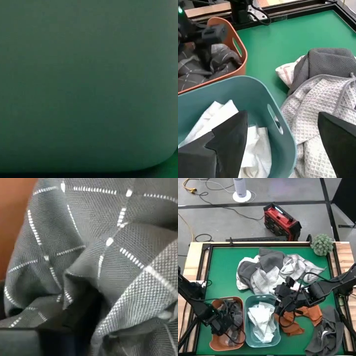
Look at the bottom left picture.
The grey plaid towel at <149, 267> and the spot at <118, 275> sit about 1.5 cm from each other.
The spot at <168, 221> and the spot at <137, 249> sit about 3.0 cm from each other.
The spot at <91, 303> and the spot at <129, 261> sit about 3.1 cm from each other.
